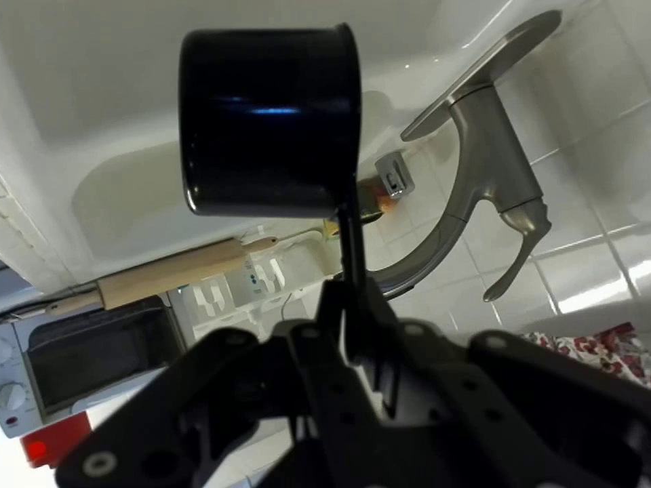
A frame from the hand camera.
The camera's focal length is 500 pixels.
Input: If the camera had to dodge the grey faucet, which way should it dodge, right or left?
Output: left
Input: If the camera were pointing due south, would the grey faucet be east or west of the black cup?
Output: west
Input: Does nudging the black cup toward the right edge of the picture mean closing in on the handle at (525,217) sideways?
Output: yes
